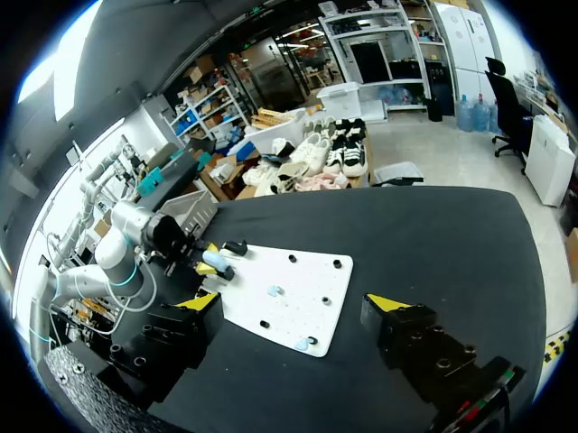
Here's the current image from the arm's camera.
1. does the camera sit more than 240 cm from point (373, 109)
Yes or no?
no
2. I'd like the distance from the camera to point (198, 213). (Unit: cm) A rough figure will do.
approx. 52 cm
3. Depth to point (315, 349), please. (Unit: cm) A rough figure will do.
approx. 21 cm
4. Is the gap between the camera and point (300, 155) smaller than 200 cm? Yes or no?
yes
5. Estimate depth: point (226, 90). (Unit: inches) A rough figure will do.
approx. 108 in
